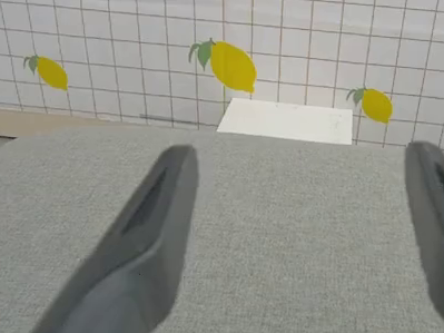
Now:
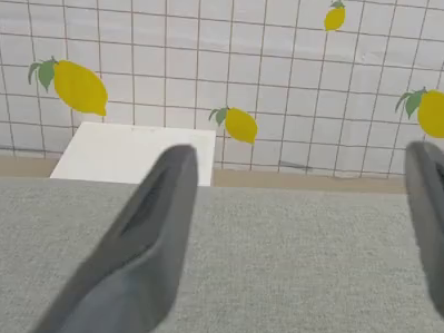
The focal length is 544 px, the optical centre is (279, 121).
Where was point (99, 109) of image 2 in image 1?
[248, 87]
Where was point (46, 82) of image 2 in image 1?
[203, 61]
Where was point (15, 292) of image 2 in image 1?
[245, 211]
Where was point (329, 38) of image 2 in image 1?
out of view
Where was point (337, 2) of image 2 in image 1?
out of view
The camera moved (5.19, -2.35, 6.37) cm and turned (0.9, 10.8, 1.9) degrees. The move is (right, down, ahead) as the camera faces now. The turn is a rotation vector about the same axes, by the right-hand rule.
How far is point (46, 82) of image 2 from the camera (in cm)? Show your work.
Match in image 1: (203, 61)
Lens distortion: small
Without the rotation = (203, 61) rotated by (-0.9, -10.8, -1.9) degrees = (93, 72)
Disparity in x = 93 − 46 = 47 px
Pixels from centre = 93 − 279 = -186 px
Depth = (focal length × move right − pixels from centre × move ahead) ÷ disparity = (544 × 5.19 − (-186) × 6.37) ÷ 47 = (2823.36 − (-1184.82)) ÷ 47 = 4008.18 ÷ 47 = 85.3 cm
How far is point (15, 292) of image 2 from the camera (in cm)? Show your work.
Match in image 1: (245, 211)
Lens distortion: small
Without the rotation = (245, 211) rotated by (-0.9, -10.8, -1.9) degrees = (143, 226)
Disparity in x = 143 − 15 = 128 px
Pixels from centre = 143 − 279 = -136 px
Depth = (focal length × move right − pixels from centre × move ahead) ÷ disparity = (544 × 5.19 − (-136) × 6.37) ÷ 128 = (2823.36 − (-866.32)) ÷ 128 = 3689.68 ÷ 128 = 28.8 cm
